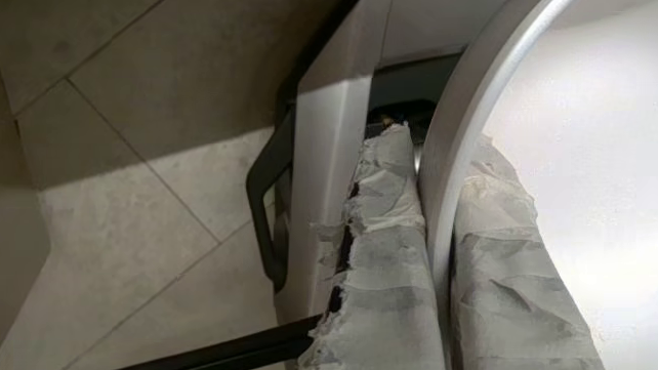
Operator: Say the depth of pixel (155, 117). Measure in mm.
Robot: 940
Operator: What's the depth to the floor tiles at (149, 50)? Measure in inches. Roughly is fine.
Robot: 36
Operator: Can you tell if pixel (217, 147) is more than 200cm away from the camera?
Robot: No
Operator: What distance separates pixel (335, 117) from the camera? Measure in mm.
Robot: 738
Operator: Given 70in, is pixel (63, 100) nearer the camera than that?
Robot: Yes
